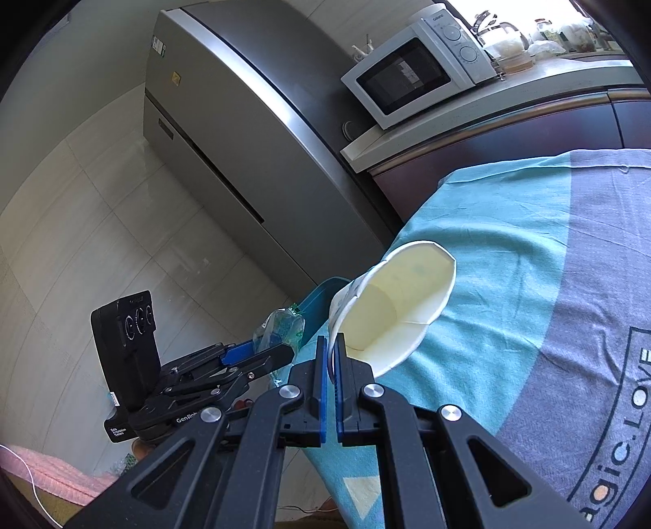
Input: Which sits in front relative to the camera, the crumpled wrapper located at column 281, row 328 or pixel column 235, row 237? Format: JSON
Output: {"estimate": "crumpled wrapper located at column 281, row 328"}
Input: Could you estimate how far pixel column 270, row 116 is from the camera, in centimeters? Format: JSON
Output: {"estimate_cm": 57.5}
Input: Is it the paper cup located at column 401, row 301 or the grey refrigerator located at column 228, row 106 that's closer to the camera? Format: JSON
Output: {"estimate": "paper cup"}
